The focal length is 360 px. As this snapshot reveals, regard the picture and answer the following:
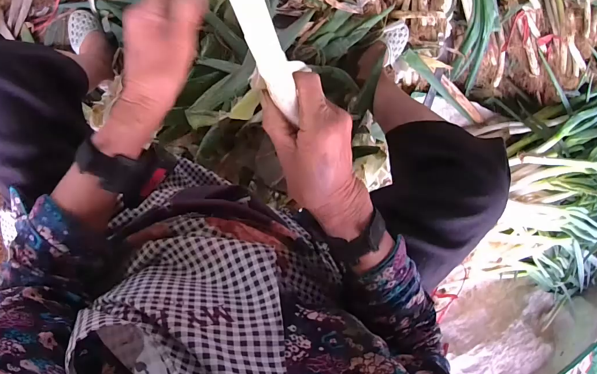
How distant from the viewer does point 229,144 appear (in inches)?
23.26

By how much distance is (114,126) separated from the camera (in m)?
0.266

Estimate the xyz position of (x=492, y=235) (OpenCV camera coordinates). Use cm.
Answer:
(53.1, 14.2, 84.5)

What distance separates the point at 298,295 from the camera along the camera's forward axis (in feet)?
1.134

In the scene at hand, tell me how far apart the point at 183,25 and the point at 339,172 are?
0.186m

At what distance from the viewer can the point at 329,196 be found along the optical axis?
31.5 centimetres

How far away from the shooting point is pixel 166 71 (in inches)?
10.55

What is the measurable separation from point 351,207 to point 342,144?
6.3 cm

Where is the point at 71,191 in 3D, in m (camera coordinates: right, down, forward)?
(-0.195, 0.009, 0.264)

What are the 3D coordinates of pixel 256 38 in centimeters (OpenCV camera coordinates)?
(-2.8, -10.9, 24.5)

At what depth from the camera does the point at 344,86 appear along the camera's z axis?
28.12 inches

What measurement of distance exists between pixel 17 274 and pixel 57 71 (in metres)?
0.251

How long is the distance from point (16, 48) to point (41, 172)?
155 millimetres

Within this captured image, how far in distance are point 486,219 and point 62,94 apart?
0.603m

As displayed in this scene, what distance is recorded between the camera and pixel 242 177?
61.0 centimetres

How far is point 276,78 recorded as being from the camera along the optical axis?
0.878 ft

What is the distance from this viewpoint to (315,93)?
0.280 meters
